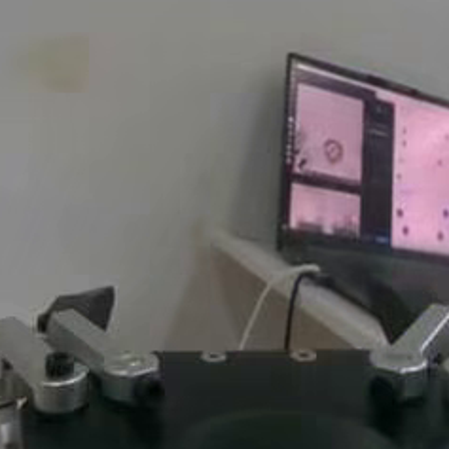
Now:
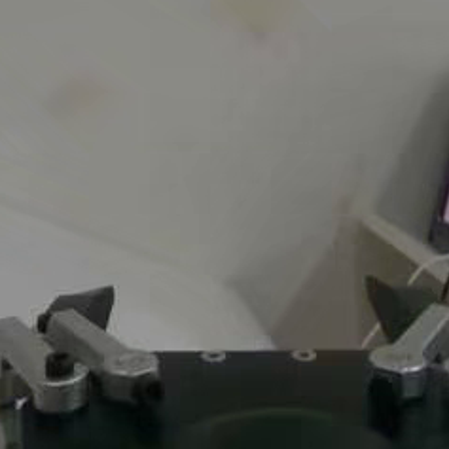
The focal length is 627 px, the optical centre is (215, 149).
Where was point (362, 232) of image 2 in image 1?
[217, 253]
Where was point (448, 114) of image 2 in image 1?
[275, 119]
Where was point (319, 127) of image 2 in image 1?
[152, 160]
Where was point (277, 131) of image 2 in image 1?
[109, 173]
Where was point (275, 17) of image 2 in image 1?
[80, 60]
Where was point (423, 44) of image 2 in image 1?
[239, 55]
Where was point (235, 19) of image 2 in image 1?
[38, 71]
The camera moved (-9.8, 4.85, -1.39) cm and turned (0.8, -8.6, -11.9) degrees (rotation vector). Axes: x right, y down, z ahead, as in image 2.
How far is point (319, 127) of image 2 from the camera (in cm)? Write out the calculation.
In image 1: (152, 160)
Lens distortion: small
With the camera's turn undone = (152, 160) rotated by (-0.8, 8.6, 11.9) degrees = (244, 165)
Disparity in x = 244 - 319 = -75 px
Pixels from centre = 244 - 215 = 29 px
Depth = (focal length * move right - pixels from centre * move ahead) / disparity = (627 * (-9.8) - 29 * (-1.39)) / (-75) = (-6144.6 - (-40.31)) / (-75) = -6104.29 / (-75) = 81.4 cm
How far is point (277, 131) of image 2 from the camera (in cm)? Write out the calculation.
In image 1: (109, 173)
Lens distortion: small
With the camera's turn undone = (109, 173) rotated by (-0.8, 8.6, 11.9) degrees = (200, 169)
Disparity in x = 200 - 277 = -77 px
Pixels from centre = 200 - 215 = -15 px
Depth = (focal length * move right - pixels from centre * move ahead) / disparity = (627 * (-9.8) - (-15) * (-1.39)) / (-77) = (-6144.6 - 20.85) / (-77) = -6165.45 / (-77) = 80.1 cm
